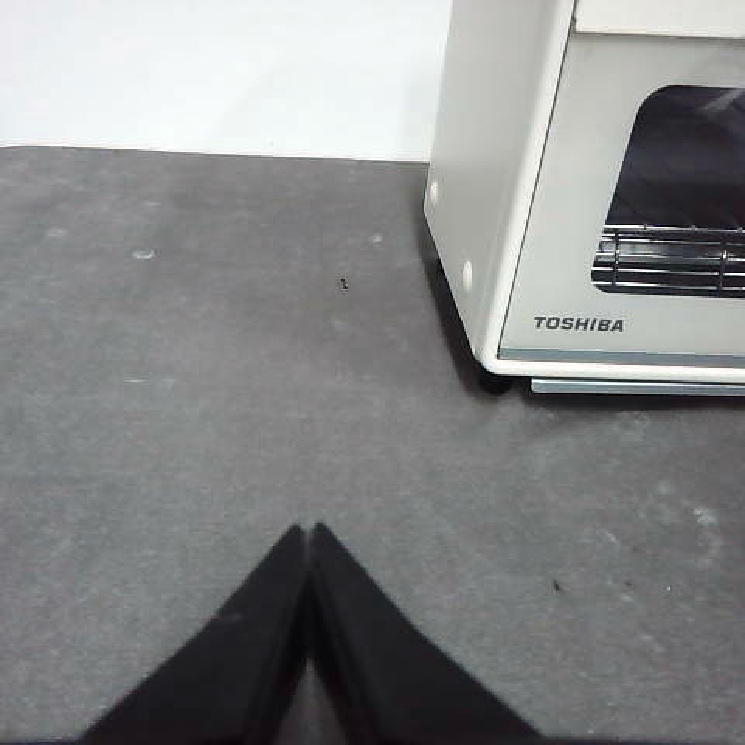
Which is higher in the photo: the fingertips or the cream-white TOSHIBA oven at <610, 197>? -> The cream-white TOSHIBA oven at <610, 197>.
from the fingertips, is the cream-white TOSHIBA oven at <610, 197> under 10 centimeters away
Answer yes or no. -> No.
